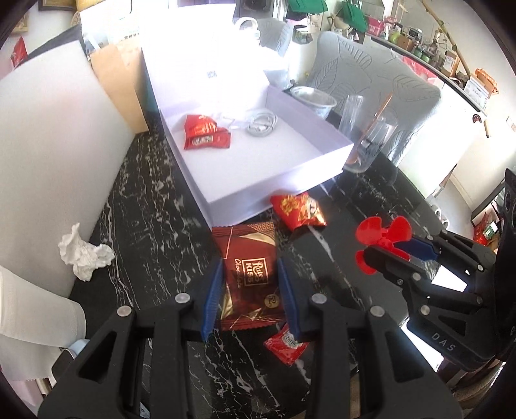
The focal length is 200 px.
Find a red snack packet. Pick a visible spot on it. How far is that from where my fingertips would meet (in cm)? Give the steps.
Where the fingertips would meet: at (250, 258), depth ≈ 13.1 cm
Red snack packet: at (298, 211), depth ≈ 21.0 cm
Forward = object depth - fingertip depth = 21.0 - 13.1 = 7.9 cm
Right of the fingertips ≈ 5.2 cm
Down from the fingertips ≈ -3.0 cm
Straight-line distance = √(forward² + right² + down²) = √(7.9² + 5.2² + (-3.0)²) = 9.9 cm
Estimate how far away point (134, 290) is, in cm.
18.1
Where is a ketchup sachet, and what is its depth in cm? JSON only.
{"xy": [285, 343], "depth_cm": 15.6}
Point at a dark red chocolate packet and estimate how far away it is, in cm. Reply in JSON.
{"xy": [248, 274], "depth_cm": 11.4}
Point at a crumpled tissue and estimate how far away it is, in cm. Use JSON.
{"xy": [84, 255], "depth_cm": 16.7}
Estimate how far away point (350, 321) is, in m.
0.06
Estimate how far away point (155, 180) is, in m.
0.27
